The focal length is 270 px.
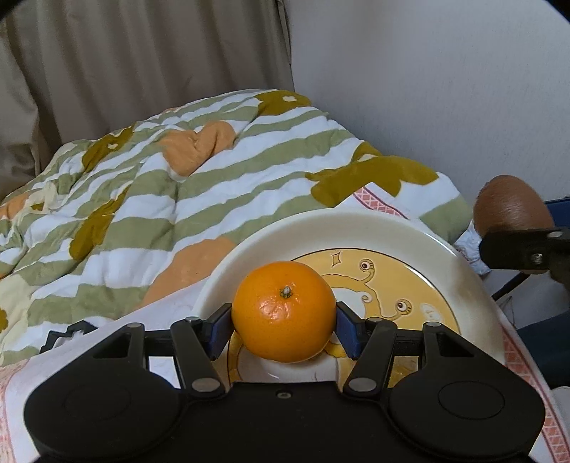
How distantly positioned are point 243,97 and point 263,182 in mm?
528

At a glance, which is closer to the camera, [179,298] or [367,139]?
[179,298]

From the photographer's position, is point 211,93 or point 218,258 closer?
point 218,258

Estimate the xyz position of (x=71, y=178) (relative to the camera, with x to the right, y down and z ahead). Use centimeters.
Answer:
(-71.6, -23.7, 65.9)

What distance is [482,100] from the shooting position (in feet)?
1.300

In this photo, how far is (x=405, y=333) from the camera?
0.318 feet

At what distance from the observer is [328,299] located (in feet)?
0.436

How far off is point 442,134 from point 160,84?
1090 millimetres

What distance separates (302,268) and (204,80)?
121.6cm

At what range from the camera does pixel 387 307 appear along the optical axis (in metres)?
0.178

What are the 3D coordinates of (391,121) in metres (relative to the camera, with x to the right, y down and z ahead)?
(0.323, -0.383, 0.694)

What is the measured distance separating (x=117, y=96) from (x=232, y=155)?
29.65 inches

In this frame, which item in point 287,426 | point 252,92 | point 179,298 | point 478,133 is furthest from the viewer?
point 252,92

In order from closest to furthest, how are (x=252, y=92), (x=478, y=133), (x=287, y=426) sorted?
(x=287, y=426)
(x=478, y=133)
(x=252, y=92)

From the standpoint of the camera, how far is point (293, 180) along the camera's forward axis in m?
0.493

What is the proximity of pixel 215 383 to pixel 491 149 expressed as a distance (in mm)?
673

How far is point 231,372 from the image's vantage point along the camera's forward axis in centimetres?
15.5

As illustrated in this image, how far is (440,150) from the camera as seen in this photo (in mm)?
584

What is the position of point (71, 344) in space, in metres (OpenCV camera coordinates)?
(-0.224, 0.100, 0.199)

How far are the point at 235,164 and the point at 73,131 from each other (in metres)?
0.886

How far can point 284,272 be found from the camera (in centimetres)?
13.5

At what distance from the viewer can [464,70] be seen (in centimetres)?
39.1

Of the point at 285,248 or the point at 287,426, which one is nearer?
the point at 287,426
